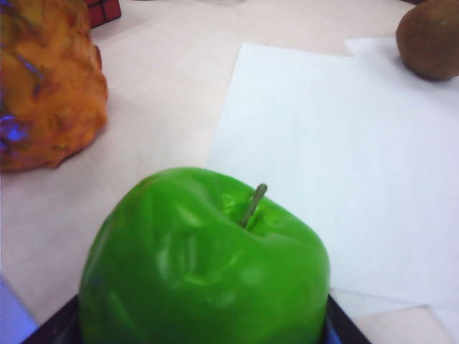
the pineapple offset from the fingertips along pointing direction: 3 inches
left-right and up-down from the gripper axis to the pineapple: 3 inches left, then 1 inch up
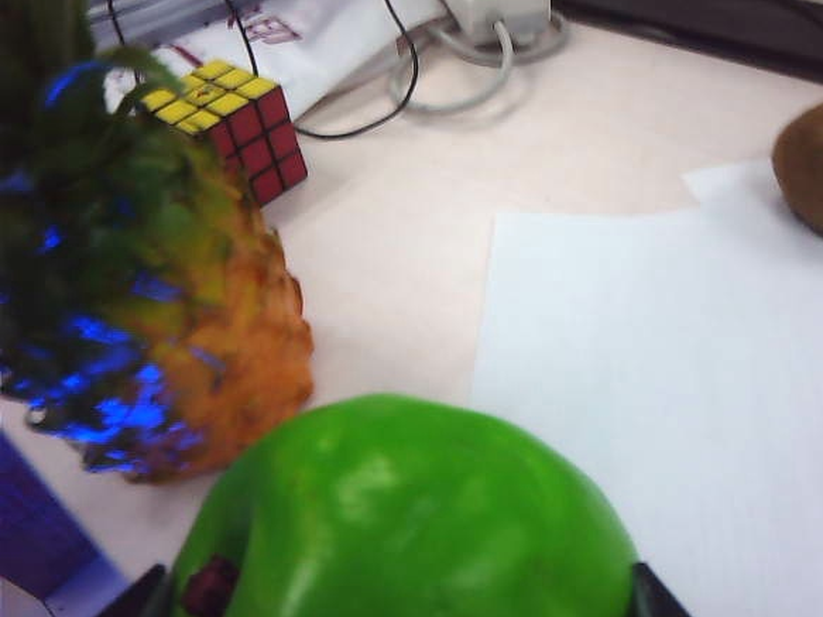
the spiky green crown offset from the fingertips along pointing direction: 4 inches
left-right and up-down from the gripper axis to the spiky green crown: 3 inches left, then 1 inch up
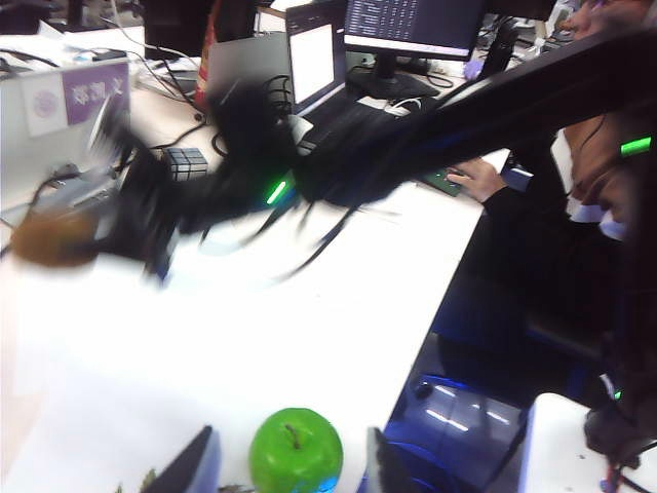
the apple offset from the fingertips along pointing direction: 7 inches
